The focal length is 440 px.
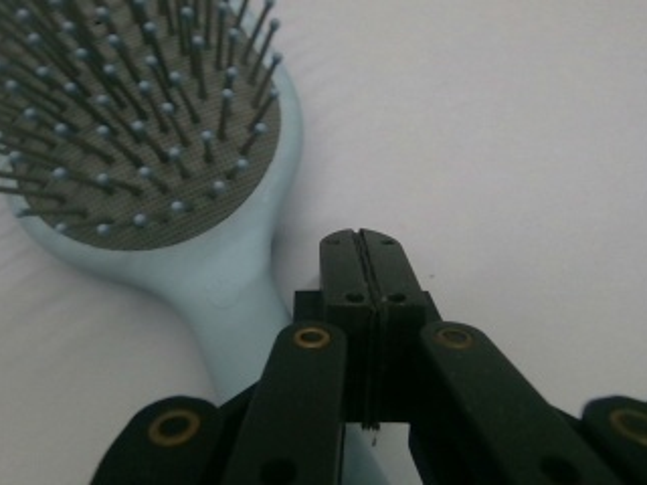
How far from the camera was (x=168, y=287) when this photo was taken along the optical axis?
10.0cm

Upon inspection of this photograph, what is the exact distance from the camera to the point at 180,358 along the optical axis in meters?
0.147

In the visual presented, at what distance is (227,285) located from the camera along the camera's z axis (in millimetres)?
99

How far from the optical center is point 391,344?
0.248ft

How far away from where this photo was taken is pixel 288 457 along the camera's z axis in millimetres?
50

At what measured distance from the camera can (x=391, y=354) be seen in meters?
0.076

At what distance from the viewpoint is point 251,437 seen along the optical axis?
5.2cm

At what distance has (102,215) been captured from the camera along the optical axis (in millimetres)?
99

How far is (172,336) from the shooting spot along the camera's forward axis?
149 millimetres
